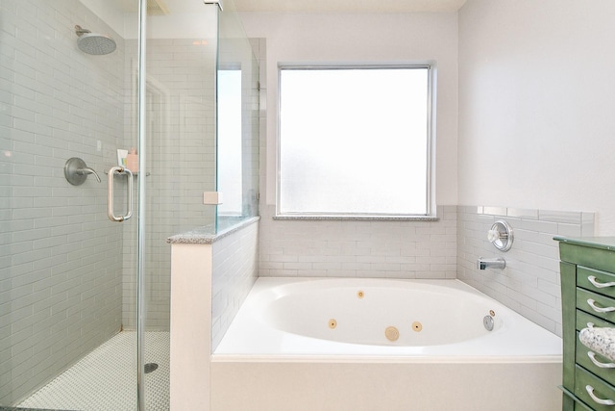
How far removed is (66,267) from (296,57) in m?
2.03

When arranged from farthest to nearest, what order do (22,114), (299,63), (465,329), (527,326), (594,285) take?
1. (299,63)
2. (465,329)
3. (527,326)
4. (22,114)
5. (594,285)

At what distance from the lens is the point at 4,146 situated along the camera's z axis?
50.1 inches

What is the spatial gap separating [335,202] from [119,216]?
5.10 feet

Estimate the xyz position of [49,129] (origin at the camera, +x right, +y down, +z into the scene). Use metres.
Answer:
(-1.10, -0.32, 1.33)

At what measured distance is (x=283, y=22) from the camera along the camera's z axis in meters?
2.44

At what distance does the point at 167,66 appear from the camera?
189 cm

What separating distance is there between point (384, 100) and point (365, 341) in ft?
6.04

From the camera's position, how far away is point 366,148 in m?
2.54

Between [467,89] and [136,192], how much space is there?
2277 millimetres

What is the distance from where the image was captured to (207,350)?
1.26m

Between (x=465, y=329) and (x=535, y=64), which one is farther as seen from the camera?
(x=465, y=329)

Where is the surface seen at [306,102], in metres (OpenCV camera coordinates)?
(-0.01, -0.84, 2.55)

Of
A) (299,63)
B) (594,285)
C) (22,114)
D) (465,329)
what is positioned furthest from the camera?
(299,63)

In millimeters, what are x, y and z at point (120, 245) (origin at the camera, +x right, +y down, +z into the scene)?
(-912, 197, 1528)

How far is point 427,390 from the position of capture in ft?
4.09

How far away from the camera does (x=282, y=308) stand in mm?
2033

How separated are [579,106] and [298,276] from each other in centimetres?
194

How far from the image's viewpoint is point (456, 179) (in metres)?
2.43

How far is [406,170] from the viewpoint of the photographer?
8.34 ft

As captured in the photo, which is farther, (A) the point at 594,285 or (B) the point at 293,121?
(B) the point at 293,121

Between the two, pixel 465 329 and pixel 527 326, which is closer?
pixel 527 326

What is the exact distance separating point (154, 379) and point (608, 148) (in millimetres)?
2260
